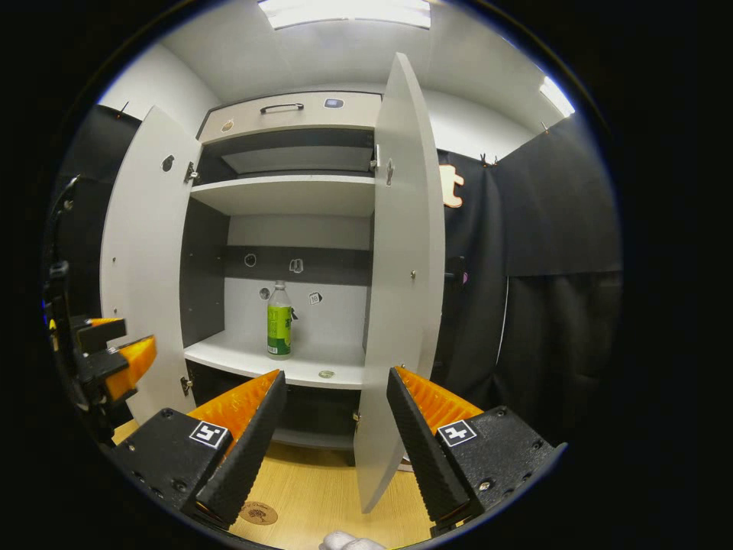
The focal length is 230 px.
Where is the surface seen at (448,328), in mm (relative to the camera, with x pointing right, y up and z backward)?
(403, -280, -1033)

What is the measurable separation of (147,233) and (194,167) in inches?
9.22

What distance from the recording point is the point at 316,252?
69.7 centimetres

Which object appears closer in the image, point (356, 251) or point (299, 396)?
point (299, 396)

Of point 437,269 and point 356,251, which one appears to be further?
point 356,251

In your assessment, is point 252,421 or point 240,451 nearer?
point 240,451

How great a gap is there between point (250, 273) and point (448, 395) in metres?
0.716

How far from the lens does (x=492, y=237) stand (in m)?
1.070

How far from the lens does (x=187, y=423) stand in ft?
0.165

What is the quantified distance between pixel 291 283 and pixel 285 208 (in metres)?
0.261

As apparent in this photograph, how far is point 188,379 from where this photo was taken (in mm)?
405

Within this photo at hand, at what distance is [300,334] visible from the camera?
2.257ft

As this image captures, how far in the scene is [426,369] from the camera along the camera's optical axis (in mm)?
179

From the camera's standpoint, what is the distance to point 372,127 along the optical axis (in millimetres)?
403

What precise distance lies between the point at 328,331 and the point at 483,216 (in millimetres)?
1026

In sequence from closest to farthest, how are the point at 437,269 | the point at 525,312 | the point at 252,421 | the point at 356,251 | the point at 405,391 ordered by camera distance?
the point at 252,421, the point at 405,391, the point at 437,269, the point at 356,251, the point at 525,312

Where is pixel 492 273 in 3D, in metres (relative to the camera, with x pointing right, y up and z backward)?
(0.661, 0.027, -1.062)

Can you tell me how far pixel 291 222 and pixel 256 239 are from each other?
0.129 m

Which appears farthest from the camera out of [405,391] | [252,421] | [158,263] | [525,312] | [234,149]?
[525,312]

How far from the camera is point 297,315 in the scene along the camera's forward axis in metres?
0.689

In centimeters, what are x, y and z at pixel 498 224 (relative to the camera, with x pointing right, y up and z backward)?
(74.9, 32.7, -108.0)

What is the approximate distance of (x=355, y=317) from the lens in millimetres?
703
